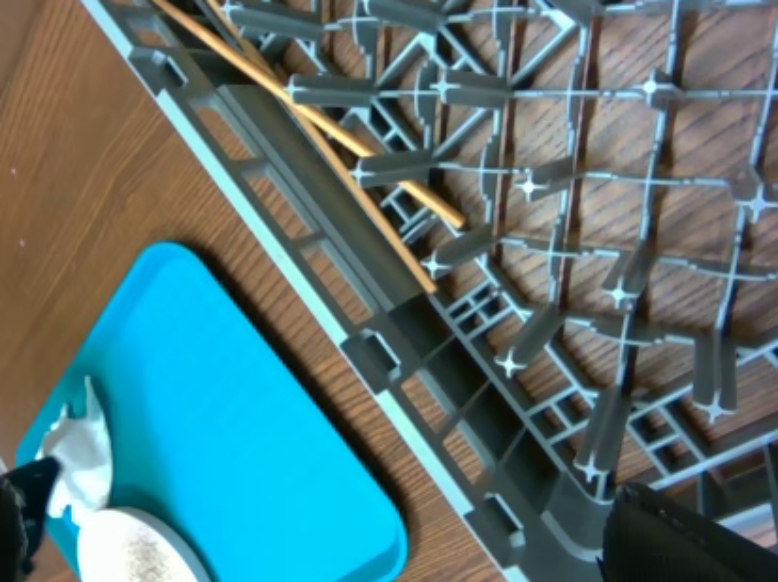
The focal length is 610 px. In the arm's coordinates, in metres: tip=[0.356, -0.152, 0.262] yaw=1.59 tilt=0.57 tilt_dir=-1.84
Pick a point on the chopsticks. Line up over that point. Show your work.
Chopsticks: pixel (306, 112)
Spot straight below the gripper: (585, 236)
Gap right in the image ≈ -0.150 m
Gap up in the image ≈ 0.062 m
Image right, in the arm's axes = (cos(yaw), sin(yaw)) = (cos(1.59), sin(1.59)) = (-0.019, 1.000)
Image up, in the arm's axes = (-sin(yaw), cos(yaw)) = (-1.000, -0.019)
Move = gap right × image right + gap up × image up = -0.150 × (-0.019, 1.000) + 0.062 × (-1.000, -0.019) = (-0.059, -0.151) m
New position = tip + move = (0.356, -0.152) + (-0.059, -0.151) = (0.297, -0.303) m
Distance to move = √((-0.059)² + (-0.151)²) = 0.162 m
Lined up to begin with (within 0.02 m)? 0.162 ≥ 0.02, so no
